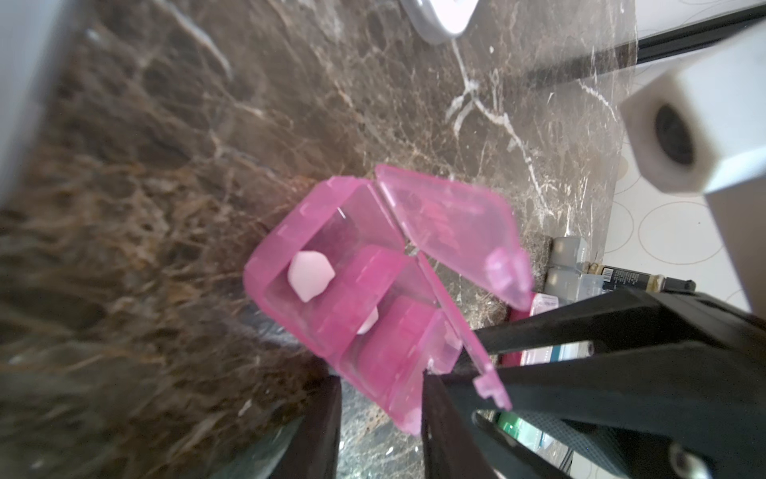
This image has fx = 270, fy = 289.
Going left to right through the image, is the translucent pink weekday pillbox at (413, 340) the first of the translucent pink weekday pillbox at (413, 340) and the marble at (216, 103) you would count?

no

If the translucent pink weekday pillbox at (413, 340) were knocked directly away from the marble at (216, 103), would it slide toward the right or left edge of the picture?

right

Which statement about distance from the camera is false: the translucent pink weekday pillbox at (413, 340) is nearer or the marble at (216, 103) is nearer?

the translucent pink weekday pillbox is nearer

